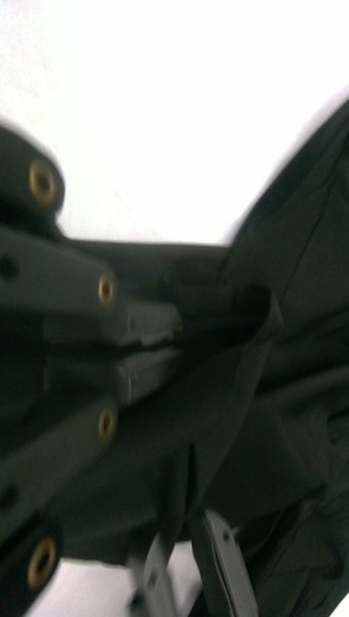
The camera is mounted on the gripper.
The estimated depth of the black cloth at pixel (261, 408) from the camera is 0.148 metres.
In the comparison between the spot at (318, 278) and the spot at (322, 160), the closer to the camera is the spot at (322, 160).
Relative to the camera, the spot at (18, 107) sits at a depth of 0.088 metres.
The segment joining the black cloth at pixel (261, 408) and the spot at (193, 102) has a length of 0.130 metres.
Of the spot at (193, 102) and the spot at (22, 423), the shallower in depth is the spot at (22, 423).
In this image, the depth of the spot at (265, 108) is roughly 0.124 metres.
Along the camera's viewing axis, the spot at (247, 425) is 0.147 metres out.
